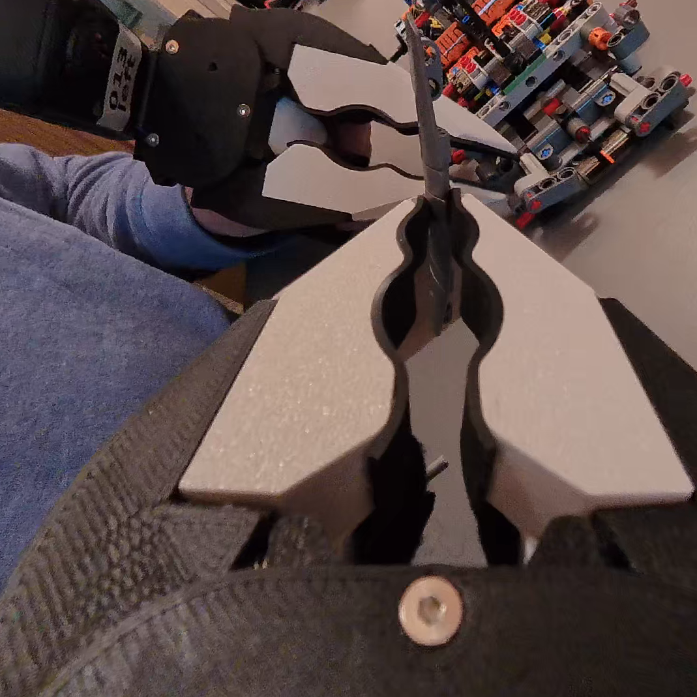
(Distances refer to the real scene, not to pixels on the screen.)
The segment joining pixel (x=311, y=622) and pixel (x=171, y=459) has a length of 3 cm.
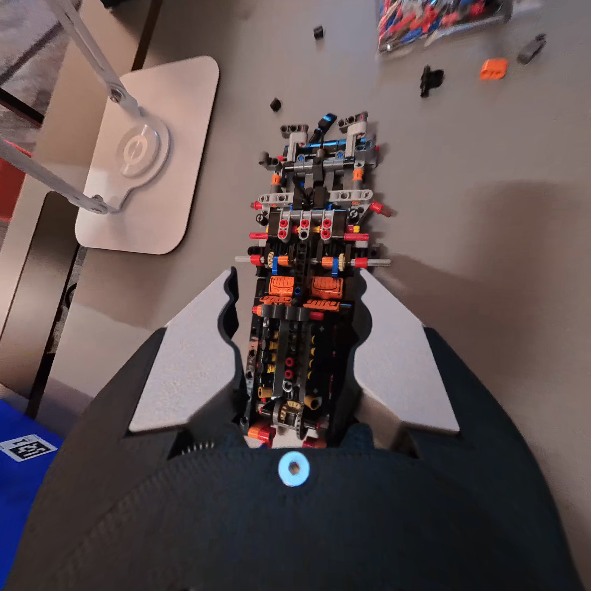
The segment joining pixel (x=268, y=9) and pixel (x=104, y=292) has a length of 35 cm.
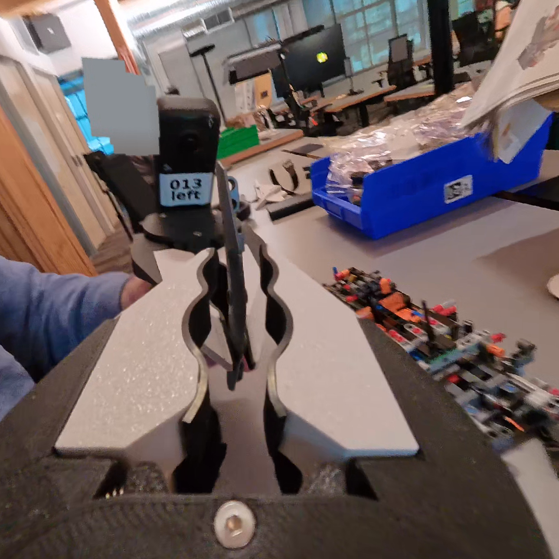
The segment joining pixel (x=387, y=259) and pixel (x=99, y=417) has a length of 46 cm.
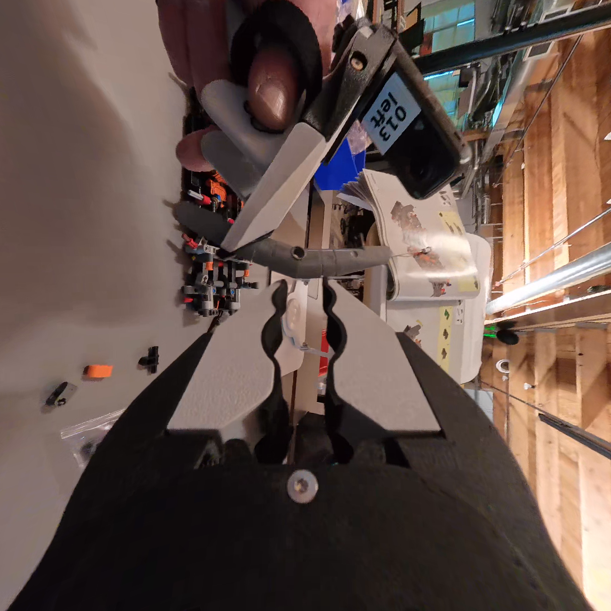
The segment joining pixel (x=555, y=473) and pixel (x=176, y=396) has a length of 644 cm.
